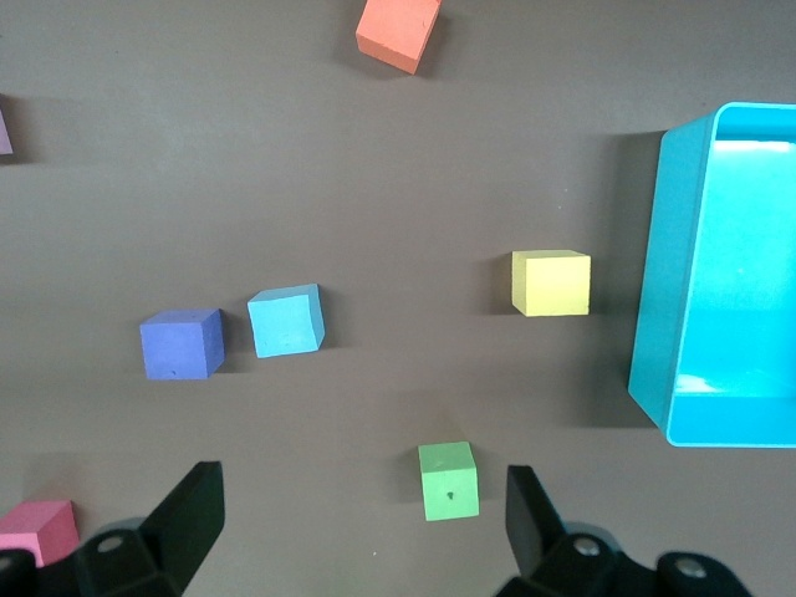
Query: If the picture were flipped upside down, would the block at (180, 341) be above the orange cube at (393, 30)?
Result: Yes.
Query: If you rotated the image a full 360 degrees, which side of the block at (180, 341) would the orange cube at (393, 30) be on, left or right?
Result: Right.
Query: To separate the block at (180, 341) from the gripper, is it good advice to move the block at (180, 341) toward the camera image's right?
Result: No.
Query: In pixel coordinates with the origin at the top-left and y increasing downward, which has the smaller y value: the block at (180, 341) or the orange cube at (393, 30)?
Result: The orange cube.
